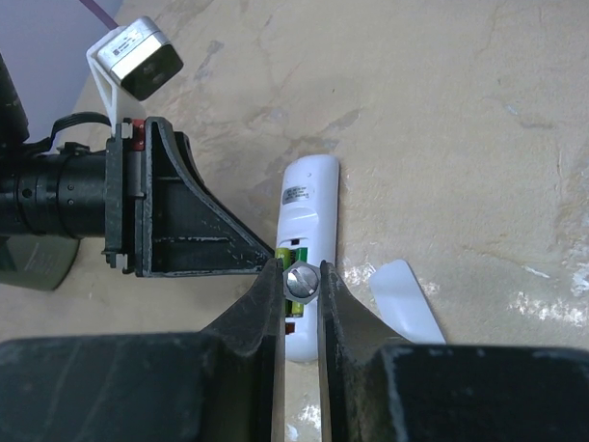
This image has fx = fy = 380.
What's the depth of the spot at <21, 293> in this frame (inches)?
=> 20.4 in.
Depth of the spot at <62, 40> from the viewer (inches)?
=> 26.4 in.
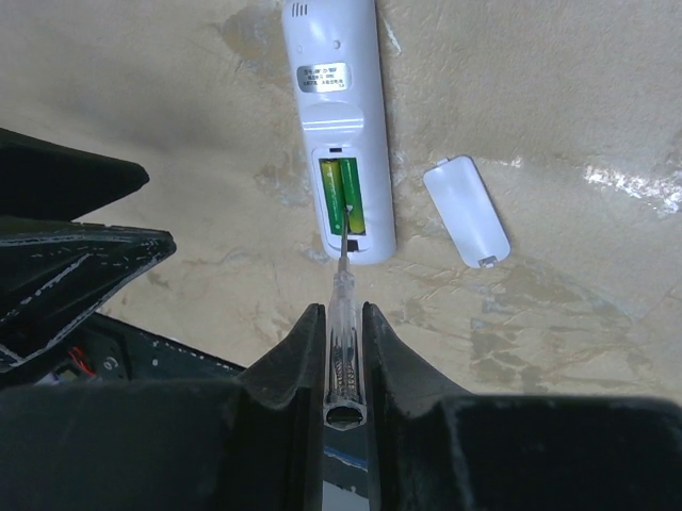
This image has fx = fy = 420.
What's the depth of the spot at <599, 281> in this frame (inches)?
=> 8.7 in.
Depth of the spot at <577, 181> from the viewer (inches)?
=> 7.9 in.
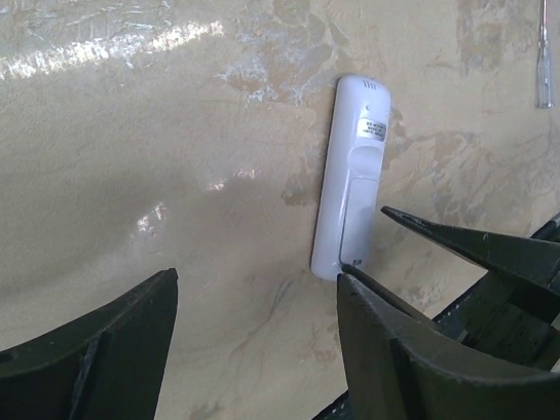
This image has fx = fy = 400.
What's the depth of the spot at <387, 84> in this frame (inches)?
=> 11.9 in.
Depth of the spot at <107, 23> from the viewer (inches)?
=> 7.4 in.
